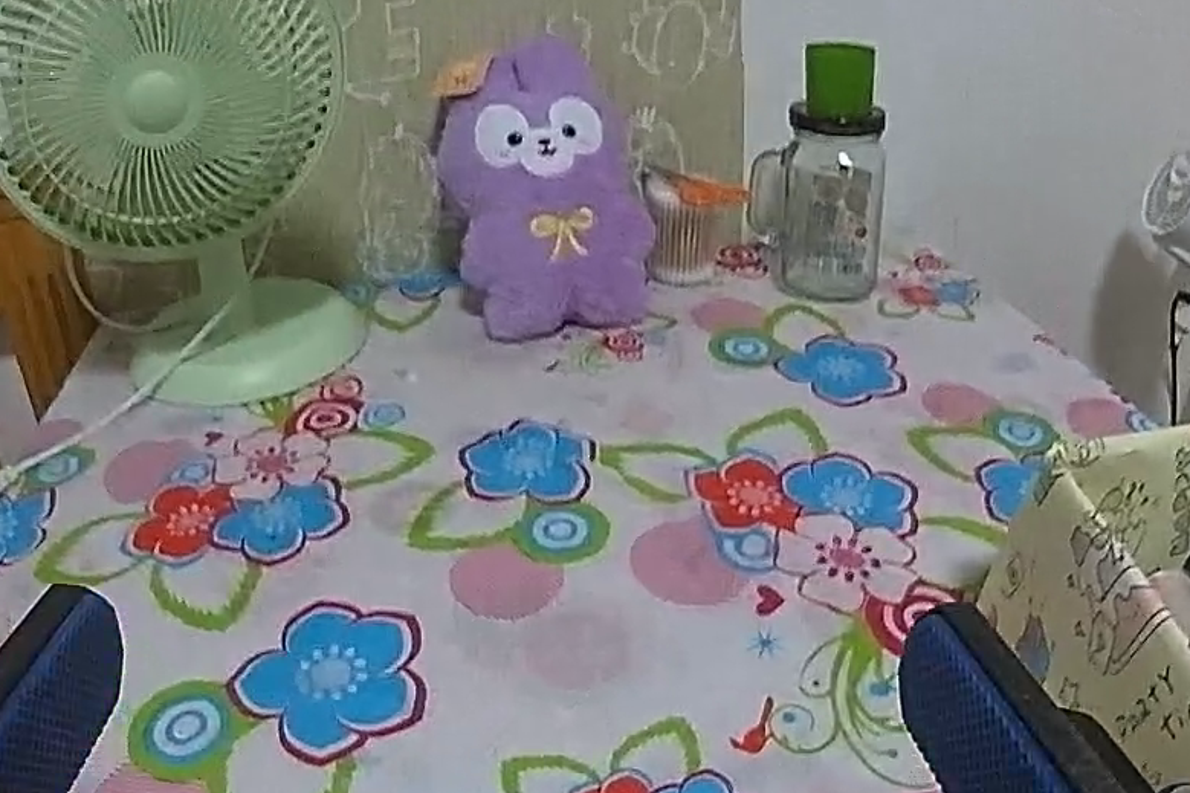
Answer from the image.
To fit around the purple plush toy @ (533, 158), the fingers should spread twelve centimetres.
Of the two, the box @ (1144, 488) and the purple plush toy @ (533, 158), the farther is the purple plush toy.
